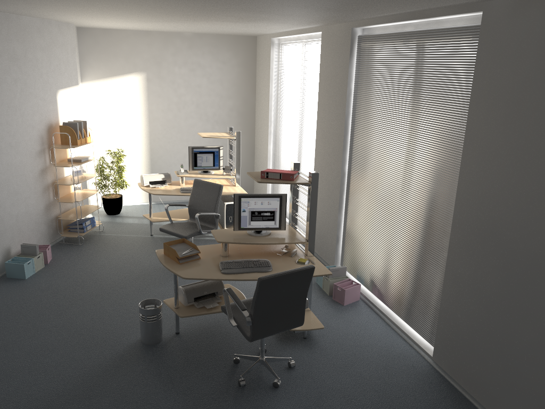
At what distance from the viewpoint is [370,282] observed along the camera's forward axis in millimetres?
5325

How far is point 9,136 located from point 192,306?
317 centimetres

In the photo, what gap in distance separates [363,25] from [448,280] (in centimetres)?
277

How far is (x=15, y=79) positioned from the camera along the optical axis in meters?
5.65

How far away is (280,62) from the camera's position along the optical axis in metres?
7.61

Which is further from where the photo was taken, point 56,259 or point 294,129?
point 294,129

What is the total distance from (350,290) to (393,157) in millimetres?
1527

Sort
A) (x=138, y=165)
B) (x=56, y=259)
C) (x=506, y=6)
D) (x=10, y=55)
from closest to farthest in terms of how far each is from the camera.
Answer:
(x=506, y=6), (x=10, y=55), (x=56, y=259), (x=138, y=165)

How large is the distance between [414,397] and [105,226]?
5362mm

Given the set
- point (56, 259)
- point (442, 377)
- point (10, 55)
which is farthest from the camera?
point (56, 259)

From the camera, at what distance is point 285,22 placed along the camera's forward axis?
18.0 ft

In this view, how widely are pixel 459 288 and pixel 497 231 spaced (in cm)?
66

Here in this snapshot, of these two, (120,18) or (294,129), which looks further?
(294,129)

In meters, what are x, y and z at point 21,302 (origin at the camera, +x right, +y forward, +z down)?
(-2.68, 5.04, 1.05)

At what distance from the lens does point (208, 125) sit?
8.62m

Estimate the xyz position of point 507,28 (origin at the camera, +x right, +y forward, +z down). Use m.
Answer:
(1.60, 3.20, -1.19)

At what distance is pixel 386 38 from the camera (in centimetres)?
470

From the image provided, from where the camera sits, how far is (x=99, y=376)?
12.8 feet

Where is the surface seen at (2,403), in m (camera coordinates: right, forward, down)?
(-2.04, 3.57, 1.50)

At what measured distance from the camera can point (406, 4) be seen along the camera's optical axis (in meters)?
3.65

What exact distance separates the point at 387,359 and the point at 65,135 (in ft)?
16.4

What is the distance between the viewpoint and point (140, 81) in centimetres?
804

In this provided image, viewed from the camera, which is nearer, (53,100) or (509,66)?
(509,66)
